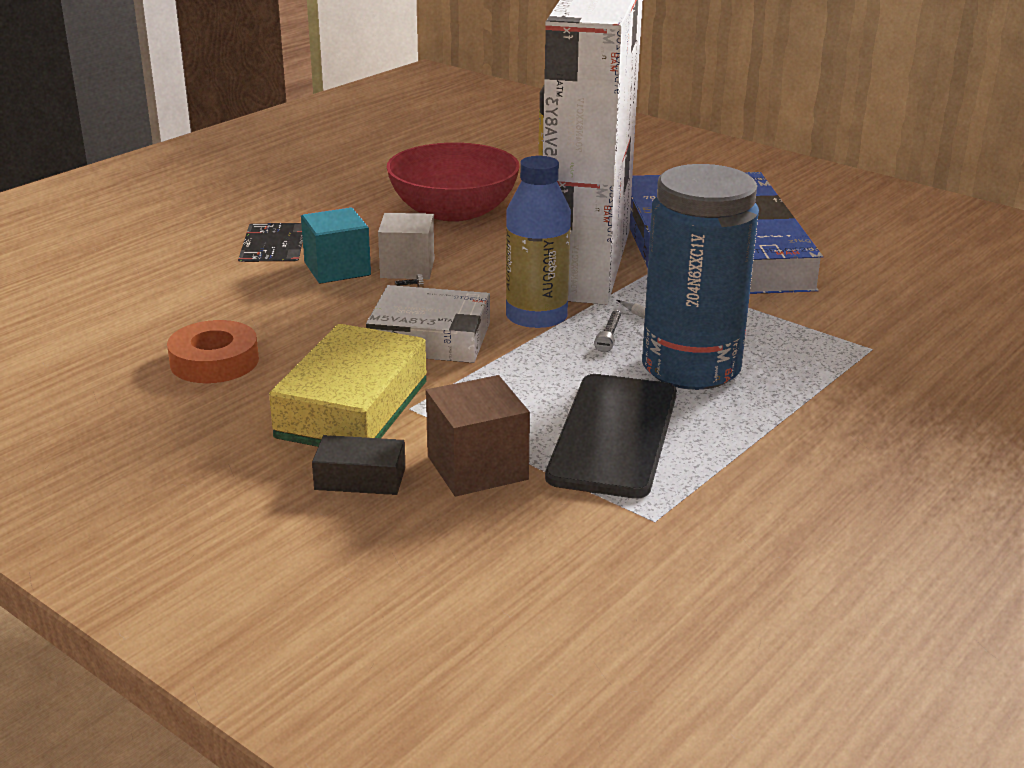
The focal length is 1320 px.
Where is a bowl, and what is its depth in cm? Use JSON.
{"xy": [453, 173], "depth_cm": 131.5}
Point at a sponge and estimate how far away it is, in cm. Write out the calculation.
Position in the image: (348, 385)
Edge pixels: (284, 377), (411, 399)
Size in pixels = √((411 - 284)² + (399 - 377)²) = 129 px
Real size ≈ 9.4 cm
Distance = focal length · real size / size in pixels = 1320 · 9.4 / 129 = 96.2 cm
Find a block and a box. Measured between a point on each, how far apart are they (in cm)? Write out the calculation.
Block: at (406, 245), depth ≈ 113.0 cm
Box: at (435, 319), depth ≈ 101.7 cm
Offset in the image plane ≈ 7.6 cm
Depth offset = 113.0 - 101.7 = 11.3 cm
Total distance = √(offset in the image plane² + depth offset²) = √(7.6² + 11.3²) = 13.6 cm
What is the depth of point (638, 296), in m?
1.118
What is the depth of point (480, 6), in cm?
163.7
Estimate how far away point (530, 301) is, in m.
1.056
